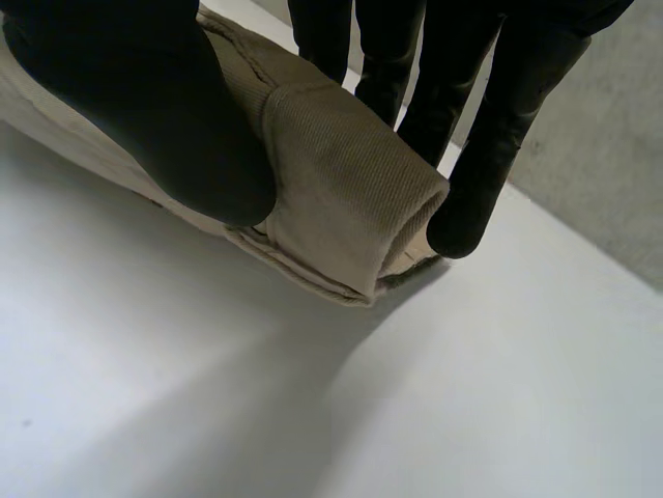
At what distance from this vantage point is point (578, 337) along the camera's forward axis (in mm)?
486

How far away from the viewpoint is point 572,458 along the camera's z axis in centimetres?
38.2

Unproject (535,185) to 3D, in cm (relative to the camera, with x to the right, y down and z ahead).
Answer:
(35.3, -10.3, 69.1)

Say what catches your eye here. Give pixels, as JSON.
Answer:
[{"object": "shorts", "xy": [342, 197]}]

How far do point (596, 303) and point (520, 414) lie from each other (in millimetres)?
252

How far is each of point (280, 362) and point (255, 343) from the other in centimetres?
2.6

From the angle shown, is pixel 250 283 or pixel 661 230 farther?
pixel 661 230

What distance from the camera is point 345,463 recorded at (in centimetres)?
30.8

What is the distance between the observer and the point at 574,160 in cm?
64.7

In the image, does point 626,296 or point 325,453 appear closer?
point 325,453

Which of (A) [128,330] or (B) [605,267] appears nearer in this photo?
(A) [128,330]

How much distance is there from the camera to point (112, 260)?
35.0 centimetres

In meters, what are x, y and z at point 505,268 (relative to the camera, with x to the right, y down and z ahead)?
(0.228, 0.029, 0.524)

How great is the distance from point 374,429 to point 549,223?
1.618 ft

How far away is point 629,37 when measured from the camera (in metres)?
0.56

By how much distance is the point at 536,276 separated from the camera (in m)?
0.54

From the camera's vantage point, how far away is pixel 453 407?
1.199ft

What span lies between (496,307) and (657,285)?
0.36 metres
